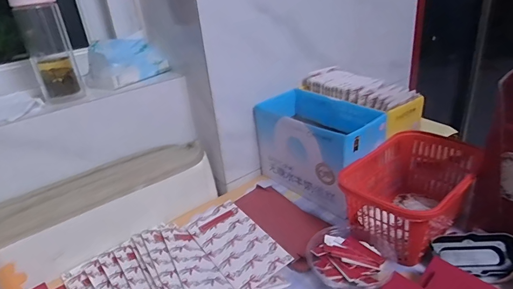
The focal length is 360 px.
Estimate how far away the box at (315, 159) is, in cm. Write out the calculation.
Edges: (254, 106), (358, 159)
Physical span ≈ 22.0 cm
Span in pixels = √((358 − 254)² + (159 − 106)²) = 117 px
Distance = focal length × physical span ÷ span in pixels = 360 × 22.0 ÷ 117 = 67.7 cm
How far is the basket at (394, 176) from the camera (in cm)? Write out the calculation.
Edges: (482, 151), (396, 258)
Physical span ≈ 21.6 cm
Span in pixels = √((482 − 396)² + (258 − 151)²) = 137 px
Distance = focal length × physical span ÷ span in pixels = 360 × 21.6 ÷ 137 = 56.8 cm
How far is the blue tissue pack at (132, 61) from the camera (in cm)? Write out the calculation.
Edges: (86, 76), (169, 67)
Physical span ≈ 15.8 cm
Span in pixels = √((169 − 86)² + (76 − 67)²) = 83 px
Distance = focal length × physical span ÷ span in pixels = 360 × 15.8 ÷ 83 = 68.5 cm
